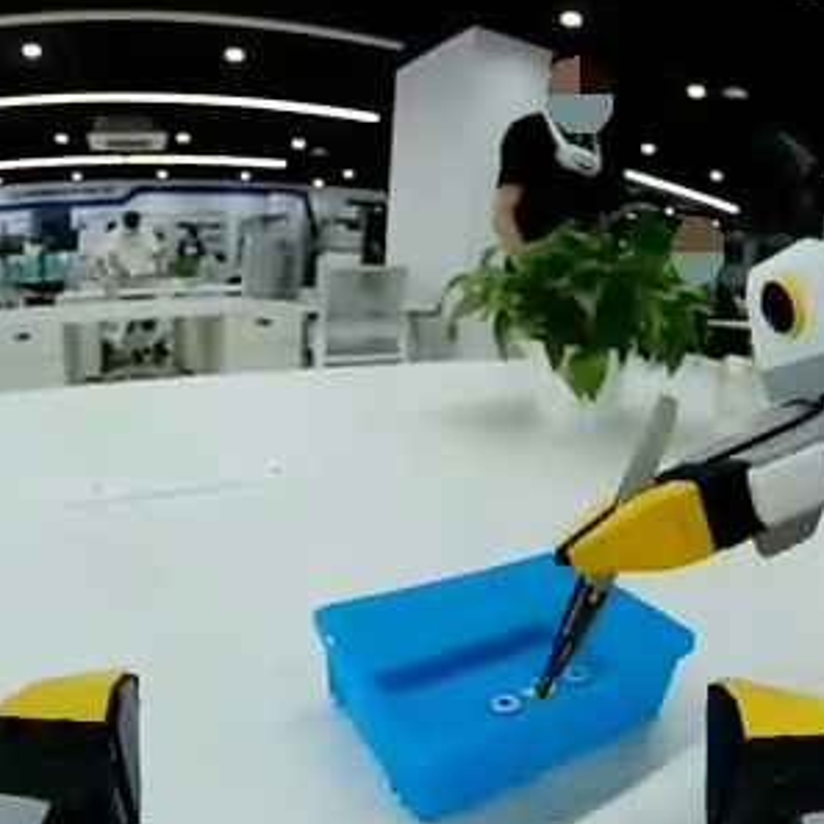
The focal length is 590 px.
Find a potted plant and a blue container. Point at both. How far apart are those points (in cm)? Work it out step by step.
Potted plant: pixel (603, 301), depth ≈ 73.4 cm
Blue container: pixel (425, 661), depth ≈ 31.5 cm
Difference across the image ≈ 36.4 cm
Depth difference = 73.4 − 31.5 = 41.9 cm
Total distance = √(difference across the image² + depth difference²) = √(36.4² + 41.9²) = 55.5 cm
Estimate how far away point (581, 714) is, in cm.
23.3
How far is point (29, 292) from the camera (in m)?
4.368
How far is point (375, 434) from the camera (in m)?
0.788
